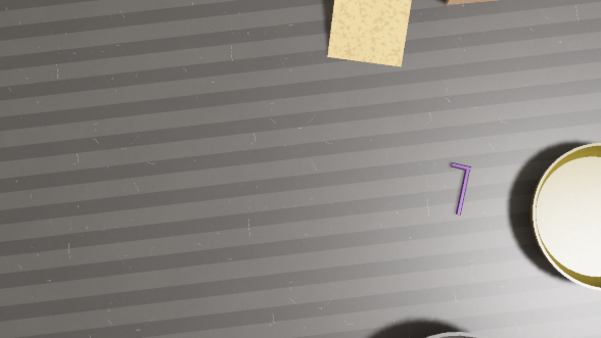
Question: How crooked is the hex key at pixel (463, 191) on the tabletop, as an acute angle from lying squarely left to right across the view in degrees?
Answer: Around 76 degrees.

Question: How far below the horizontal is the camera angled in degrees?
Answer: Around 85 degrees.

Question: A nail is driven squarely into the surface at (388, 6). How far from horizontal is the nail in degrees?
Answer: Around 64 degrees.

